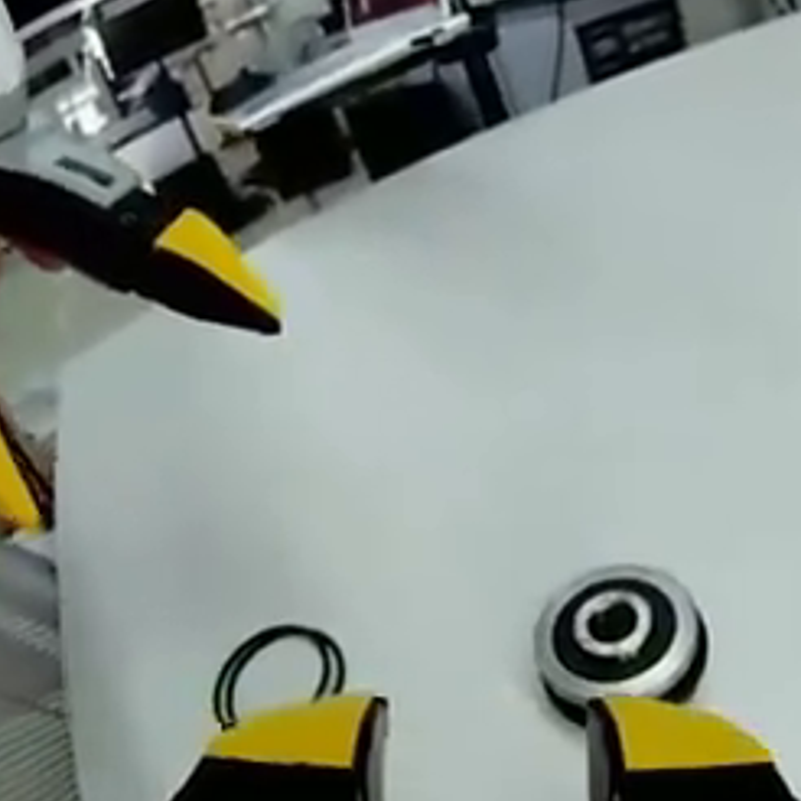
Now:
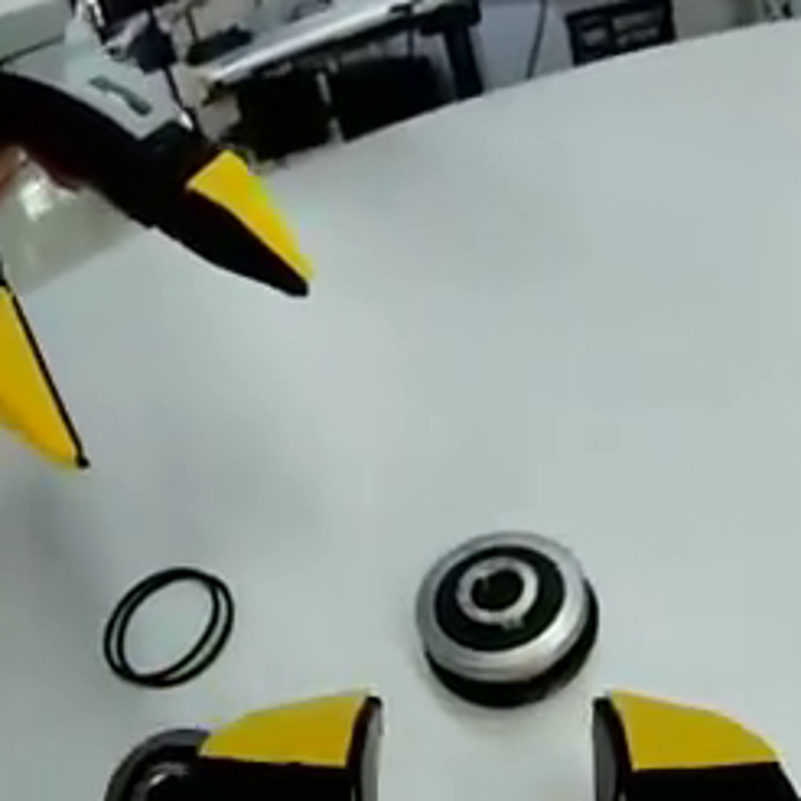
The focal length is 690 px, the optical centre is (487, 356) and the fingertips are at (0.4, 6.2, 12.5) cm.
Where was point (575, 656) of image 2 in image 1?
[687, 682]
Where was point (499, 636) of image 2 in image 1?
[616, 667]
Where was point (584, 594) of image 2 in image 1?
[694, 621]
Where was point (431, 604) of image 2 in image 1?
[548, 640]
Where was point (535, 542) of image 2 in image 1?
[643, 573]
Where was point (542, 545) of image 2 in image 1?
[650, 576]
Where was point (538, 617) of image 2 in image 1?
[653, 647]
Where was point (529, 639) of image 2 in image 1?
[645, 669]
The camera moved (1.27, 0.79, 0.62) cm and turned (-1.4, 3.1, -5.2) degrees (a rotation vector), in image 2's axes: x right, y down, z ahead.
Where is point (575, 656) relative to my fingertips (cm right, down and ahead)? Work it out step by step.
Same point in image 1: (687, 682)
Lens distortion: too large to triangulate
Depth by eye ≈ 14.5 cm
Right of the camera ≈ 2.0 cm
Down from the camera ≈ 6.8 cm
Offset = (right, down, depth) - fingertips = (2.0, 6.8, 14.5) - (0.4, 6.2, 12.5) = (1.6, 0.6, 2.0) cm
Would the fingertips close on that exact spot? no
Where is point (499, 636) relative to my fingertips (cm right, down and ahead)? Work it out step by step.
Same point in image 1: (616, 667)
Lens distortion: too large to triangulate
Depth by eye ≈ 14.6 cm
Right of the camera ≈ 0.3 cm
Down from the camera ≈ 6.3 cm
Offset = (right, down, depth) - fingertips = (0.3, 6.3, 14.6) - (0.4, 6.2, 12.5) = (-0.1, 0.1, 2.1) cm
Would the fingertips close on that exact spot? no
